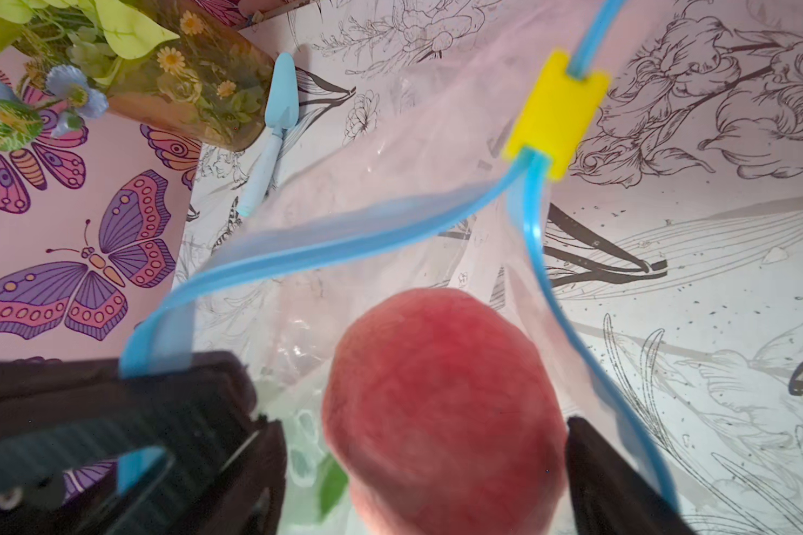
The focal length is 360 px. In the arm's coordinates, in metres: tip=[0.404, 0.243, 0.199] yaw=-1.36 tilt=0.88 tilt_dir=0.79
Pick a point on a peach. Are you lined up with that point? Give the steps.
Peach: at (442, 421)
Where the gripper would land if lowered vertically: (426, 442)
Offset right in the picture ≈ 0.011 m
Offset up in the picture ≈ 0.008 m
Picture right, in the arm's axes = (cos(yaw), sin(yaw)) = (cos(-1.36), sin(-1.36)) = (0.209, -0.978)
Picture up, in the arm's axes = (-sin(yaw), cos(yaw)) = (0.978, 0.209)
Move = offset right × picture right + offset up × picture up = 0.011 × (0.209, -0.978) + 0.008 × (0.978, 0.209) = (0.010, -0.009) m
Goal = tip + move = (0.404, 0.243) + (0.010, -0.009) = (0.414, 0.234) m
Distance to move = √(0.010² + (-0.009)²) = 0.013 m
Lined up (within 0.02 m)? 0.013 < 0.02, so yes
